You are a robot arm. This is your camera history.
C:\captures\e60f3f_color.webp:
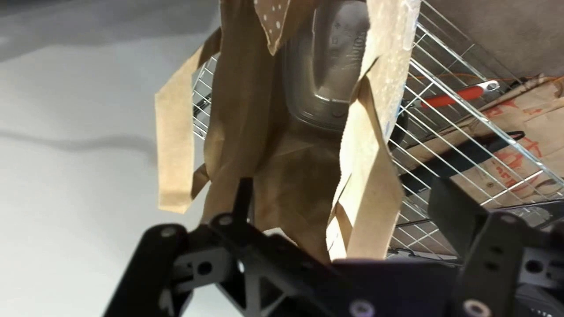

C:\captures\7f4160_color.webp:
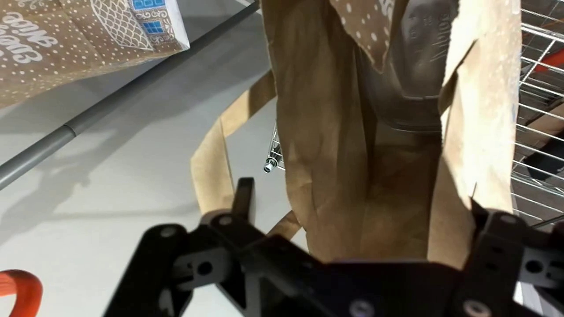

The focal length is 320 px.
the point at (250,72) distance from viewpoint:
44in
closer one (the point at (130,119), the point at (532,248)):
the point at (532,248)
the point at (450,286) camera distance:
3in
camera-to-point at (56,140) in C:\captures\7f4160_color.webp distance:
21in
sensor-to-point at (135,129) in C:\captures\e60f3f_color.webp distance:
30in
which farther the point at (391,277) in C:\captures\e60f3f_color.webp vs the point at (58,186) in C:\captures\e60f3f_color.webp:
the point at (58,186) in C:\captures\e60f3f_color.webp
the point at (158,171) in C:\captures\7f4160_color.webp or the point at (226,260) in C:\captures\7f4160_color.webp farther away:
the point at (158,171) in C:\captures\7f4160_color.webp
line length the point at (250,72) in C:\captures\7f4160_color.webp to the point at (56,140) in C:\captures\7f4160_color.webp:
27in
